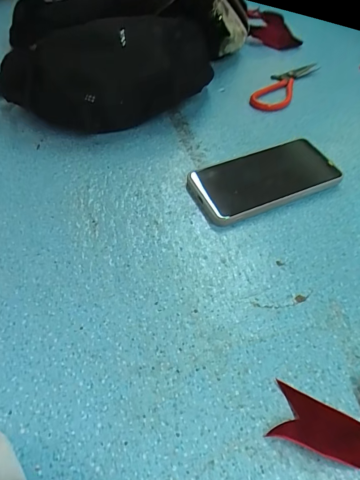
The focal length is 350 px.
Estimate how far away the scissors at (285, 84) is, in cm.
50.1
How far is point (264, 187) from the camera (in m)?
0.38
